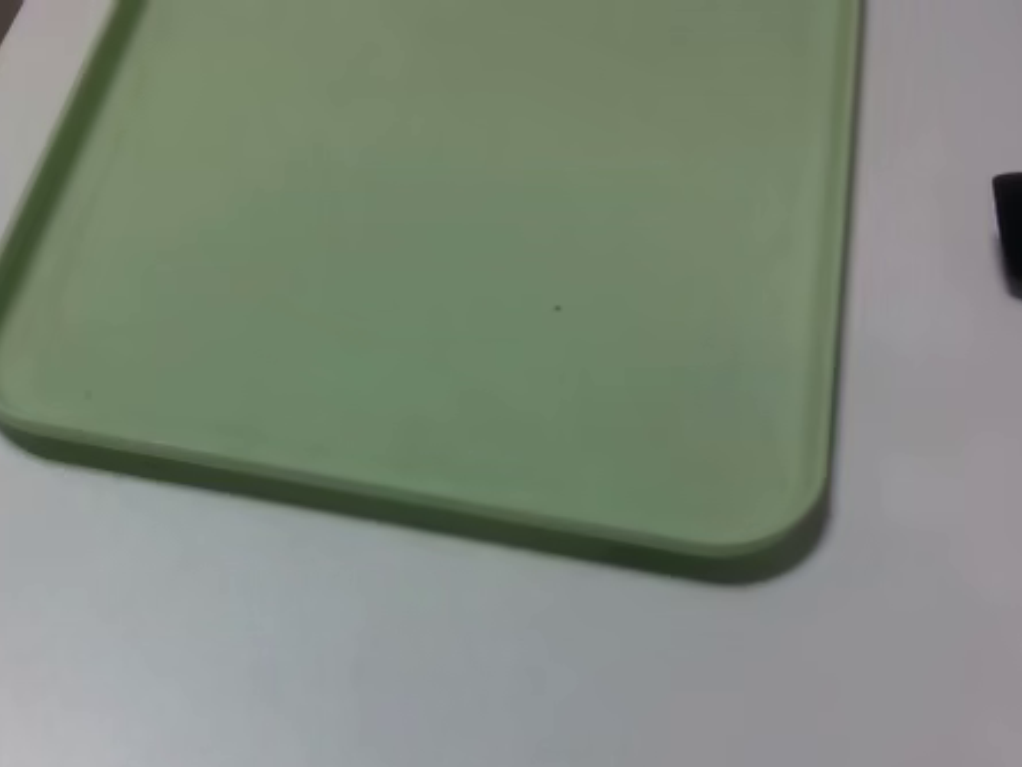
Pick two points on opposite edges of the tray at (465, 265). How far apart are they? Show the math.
Physical size ≈ 26.5 cm
Edges: (8, 233), (840, 290)
Size in the image = √((840 − 8)² + (290 − 233)²) = 834 px
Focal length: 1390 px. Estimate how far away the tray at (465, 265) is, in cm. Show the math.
Depth = focal length × physical size / size in the image = 1390 × 26.5 / 834 = 44.2 cm
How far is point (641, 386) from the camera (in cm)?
42.9
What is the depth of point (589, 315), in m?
0.444
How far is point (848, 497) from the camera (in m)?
0.410
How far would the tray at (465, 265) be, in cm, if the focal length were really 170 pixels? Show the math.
Depth = focal length × physical size / size in the image = 170 × 26.5 / 834 = 5.4 cm
